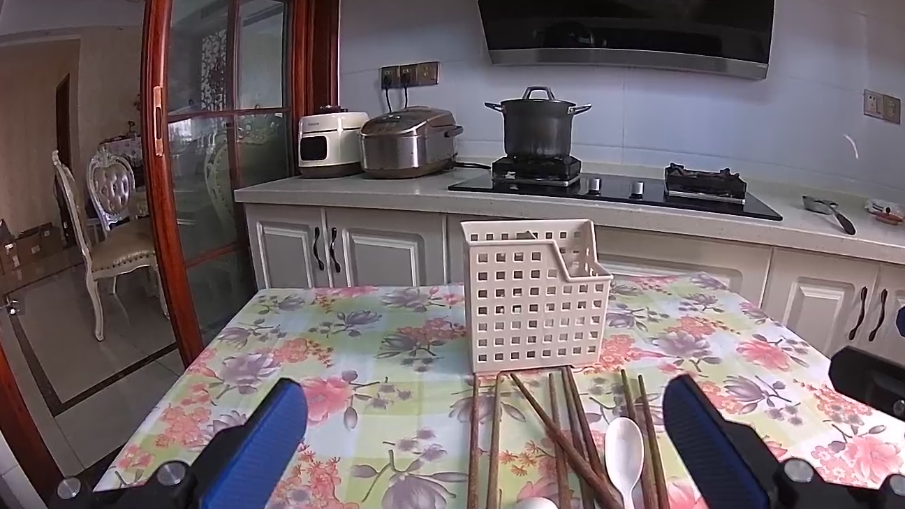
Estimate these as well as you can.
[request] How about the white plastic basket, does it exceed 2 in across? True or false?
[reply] true
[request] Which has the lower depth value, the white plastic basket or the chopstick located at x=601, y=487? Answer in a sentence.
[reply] In the comparison between the white plastic basket and the chopstick located at x=601, y=487, the closer to the camera is the chopstick.
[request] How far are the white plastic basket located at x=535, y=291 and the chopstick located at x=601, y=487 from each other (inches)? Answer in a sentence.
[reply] Going straight from the white plastic basket located at x=535, y=291 to the chopstick located at x=601, y=487 covers 7.9 in.
